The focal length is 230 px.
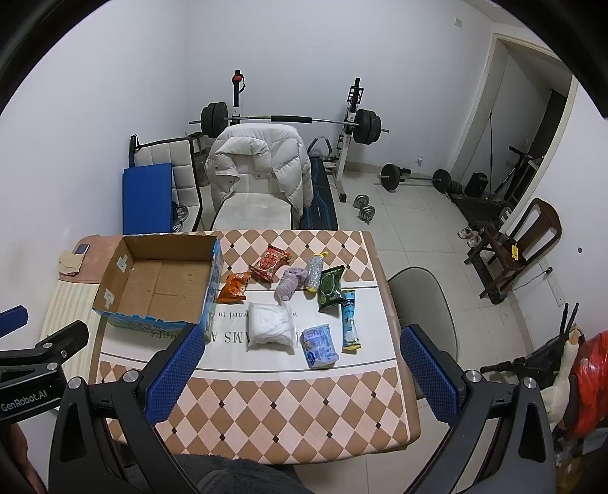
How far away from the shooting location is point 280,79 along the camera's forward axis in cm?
161.0

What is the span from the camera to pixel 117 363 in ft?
1.39

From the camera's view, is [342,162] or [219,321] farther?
[342,162]

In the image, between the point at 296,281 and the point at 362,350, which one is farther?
the point at 296,281

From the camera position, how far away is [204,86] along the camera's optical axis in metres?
1.54

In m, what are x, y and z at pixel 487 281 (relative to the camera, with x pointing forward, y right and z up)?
(1.609, 1.663, -0.206)

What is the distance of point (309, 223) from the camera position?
5.501 ft

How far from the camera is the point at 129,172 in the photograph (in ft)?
3.06

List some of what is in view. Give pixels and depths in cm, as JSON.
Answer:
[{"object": "grey chair", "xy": [422, 300], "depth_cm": 55.5}, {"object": "purple cloth", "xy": [290, 282], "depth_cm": 60.0}, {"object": "silvery packet", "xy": [315, 273], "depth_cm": 62.4}, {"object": "red packet", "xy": [271, 262], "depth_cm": 64.4}, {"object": "long blue packet", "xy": [350, 321], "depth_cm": 56.1}, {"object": "orange bag", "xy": [233, 288], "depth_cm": 58.2}]

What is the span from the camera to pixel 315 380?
19.05 inches

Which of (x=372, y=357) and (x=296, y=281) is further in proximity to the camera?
(x=296, y=281)

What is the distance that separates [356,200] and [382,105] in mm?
1049

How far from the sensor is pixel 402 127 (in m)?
2.04

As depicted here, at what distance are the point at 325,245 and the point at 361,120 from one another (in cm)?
147.9

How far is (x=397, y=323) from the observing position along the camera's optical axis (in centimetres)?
58.6

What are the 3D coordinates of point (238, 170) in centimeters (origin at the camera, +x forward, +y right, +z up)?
(122.6, -36.6, 49.6)

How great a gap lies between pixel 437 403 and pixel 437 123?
284.9cm

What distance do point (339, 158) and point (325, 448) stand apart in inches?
86.06
